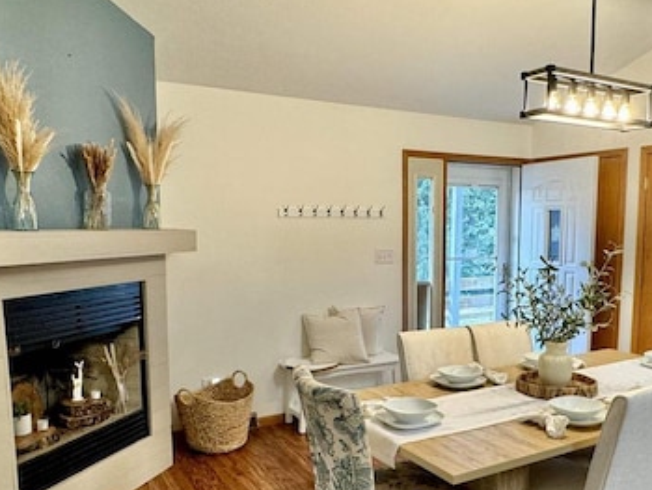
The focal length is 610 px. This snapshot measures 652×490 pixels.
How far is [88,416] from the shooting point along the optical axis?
3.21 meters

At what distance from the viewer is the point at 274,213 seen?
445 centimetres

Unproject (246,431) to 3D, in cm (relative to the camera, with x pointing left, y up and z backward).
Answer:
(52, -124, -406)

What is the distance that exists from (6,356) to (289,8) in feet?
7.45

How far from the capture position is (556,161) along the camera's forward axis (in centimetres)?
515

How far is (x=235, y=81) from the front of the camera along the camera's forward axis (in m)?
4.19

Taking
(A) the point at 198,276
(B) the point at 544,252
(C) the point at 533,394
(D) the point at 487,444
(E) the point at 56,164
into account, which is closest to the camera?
(D) the point at 487,444

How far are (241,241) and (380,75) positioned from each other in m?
1.49

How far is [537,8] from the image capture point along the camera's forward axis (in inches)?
149

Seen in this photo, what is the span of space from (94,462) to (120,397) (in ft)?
1.42

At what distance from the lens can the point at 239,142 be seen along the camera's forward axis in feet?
14.2

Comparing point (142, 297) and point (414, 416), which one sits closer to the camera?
point (414, 416)

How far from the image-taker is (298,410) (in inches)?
168

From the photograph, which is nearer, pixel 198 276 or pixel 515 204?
pixel 198 276

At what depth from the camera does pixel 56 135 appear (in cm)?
312

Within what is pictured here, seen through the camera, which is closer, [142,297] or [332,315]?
[142,297]

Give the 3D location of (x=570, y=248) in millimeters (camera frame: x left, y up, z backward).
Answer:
(-2051, -32, -4966)

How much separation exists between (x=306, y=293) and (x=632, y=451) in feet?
9.74

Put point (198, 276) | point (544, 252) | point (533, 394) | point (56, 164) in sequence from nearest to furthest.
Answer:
point (533, 394), point (56, 164), point (198, 276), point (544, 252)

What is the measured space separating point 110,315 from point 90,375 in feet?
1.30

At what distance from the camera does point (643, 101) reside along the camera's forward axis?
4377 millimetres

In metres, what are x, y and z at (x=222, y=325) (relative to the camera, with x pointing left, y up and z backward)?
(0.70, -0.56, -4.31)

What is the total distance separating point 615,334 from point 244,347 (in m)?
2.88
